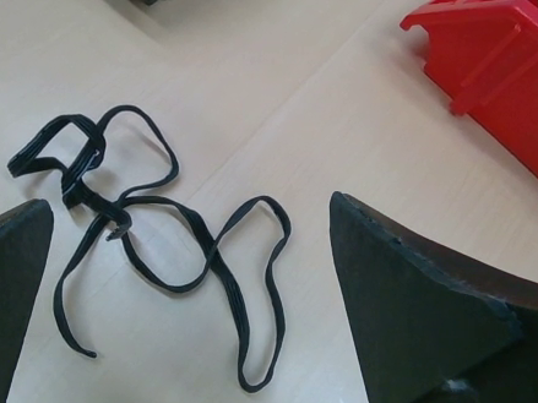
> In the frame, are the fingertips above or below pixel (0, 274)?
above
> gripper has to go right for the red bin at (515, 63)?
yes
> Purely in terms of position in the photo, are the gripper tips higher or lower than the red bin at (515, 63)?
lower
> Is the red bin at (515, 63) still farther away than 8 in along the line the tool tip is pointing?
no
